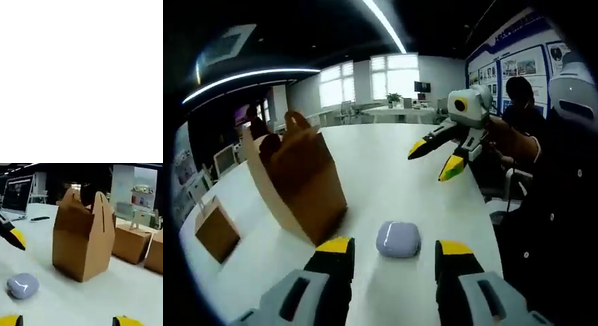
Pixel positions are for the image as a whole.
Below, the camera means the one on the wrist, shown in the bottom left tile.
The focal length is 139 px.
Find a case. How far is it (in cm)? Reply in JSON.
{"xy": [23, 285], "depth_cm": 20.8}
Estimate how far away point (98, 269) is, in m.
0.29
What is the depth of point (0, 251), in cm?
36.0
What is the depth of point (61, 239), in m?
0.28
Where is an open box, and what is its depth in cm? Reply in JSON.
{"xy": [82, 242], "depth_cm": 24.0}
